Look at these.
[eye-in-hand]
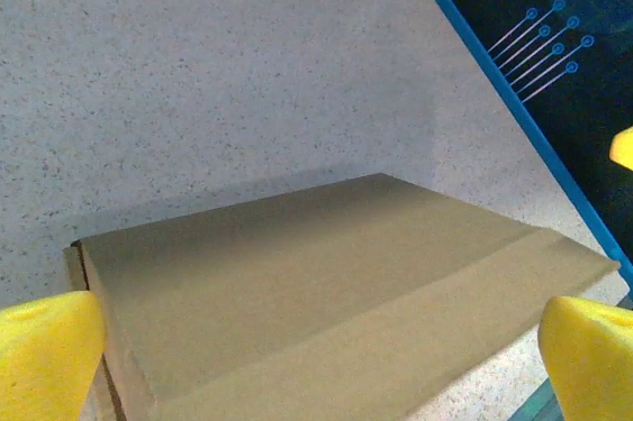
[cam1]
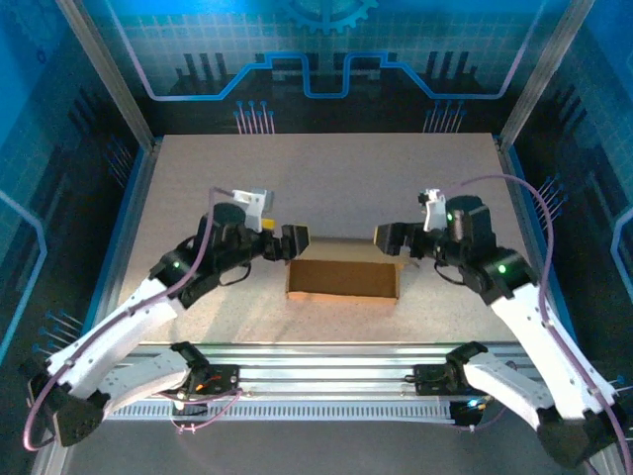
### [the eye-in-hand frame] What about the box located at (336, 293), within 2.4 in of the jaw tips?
no

